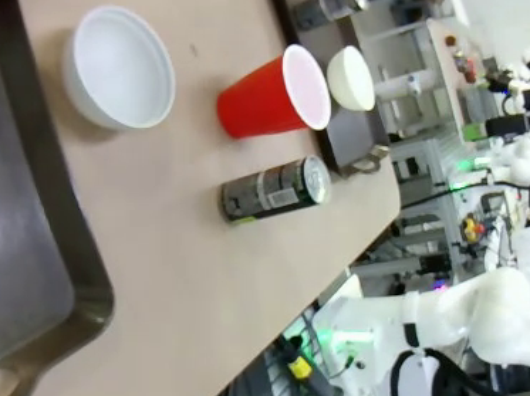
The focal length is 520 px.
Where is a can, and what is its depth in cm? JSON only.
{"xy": [296, 185], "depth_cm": 50.2}
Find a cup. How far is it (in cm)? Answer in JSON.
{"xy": [280, 98], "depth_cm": 52.1}
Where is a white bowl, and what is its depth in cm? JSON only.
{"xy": [118, 71], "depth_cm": 44.7}
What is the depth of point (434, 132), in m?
2.406
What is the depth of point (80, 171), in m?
0.409
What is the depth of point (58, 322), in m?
0.372
